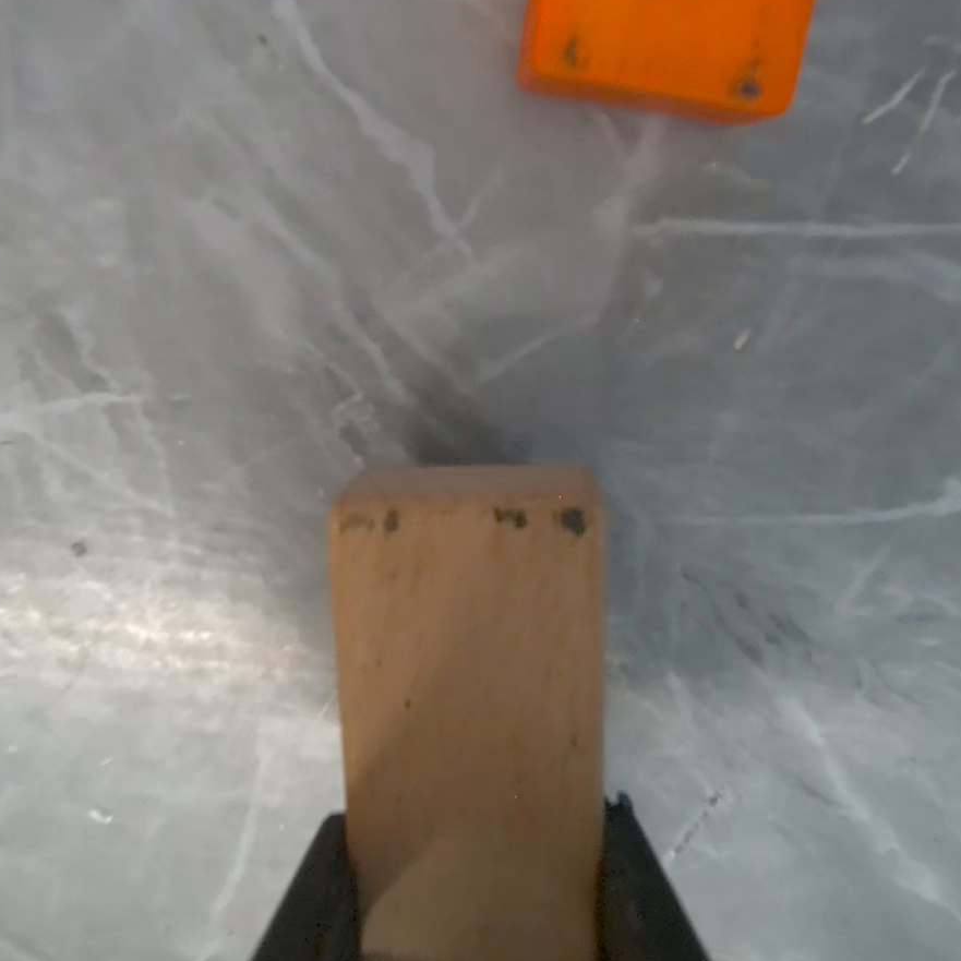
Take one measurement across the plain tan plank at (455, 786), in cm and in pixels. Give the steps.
Physical size ≈ 2.8 cm
Endpoints: (347, 788), (600, 784)
Size in the image = √((600 − 347)² + (788 − 784)²) = 253 px
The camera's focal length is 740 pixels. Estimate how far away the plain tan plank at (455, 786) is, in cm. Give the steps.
Depth = focal length × physical size ÷ size in the image = 740 × 2.8 ÷ 253 = 8.2 cm
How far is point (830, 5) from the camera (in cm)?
9.0
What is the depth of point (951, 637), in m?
0.118
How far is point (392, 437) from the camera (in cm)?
10.0
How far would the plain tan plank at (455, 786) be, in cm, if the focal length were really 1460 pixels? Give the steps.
Depth = focal length × physical size ÷ size in the image = 1460 × 2.8 ÷ 253 = 16.2 cm
